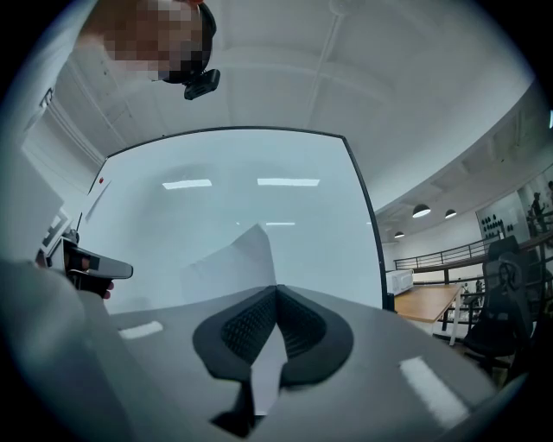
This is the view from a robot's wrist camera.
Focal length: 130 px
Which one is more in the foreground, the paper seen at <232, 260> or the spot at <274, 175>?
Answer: The paper seen at <232, 260> is in front.
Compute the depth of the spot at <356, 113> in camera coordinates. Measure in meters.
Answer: The camera is 1.797 m from the spot at <356, 113>.
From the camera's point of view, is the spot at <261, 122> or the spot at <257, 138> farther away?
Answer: It's the spot at <261, 122>.
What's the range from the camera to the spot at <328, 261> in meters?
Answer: It's about 0.272 m away.
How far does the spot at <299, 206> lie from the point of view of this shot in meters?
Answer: It's roughly 0.312 m from the lens.
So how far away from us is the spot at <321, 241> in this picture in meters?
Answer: I'd estimate 0.286 m.
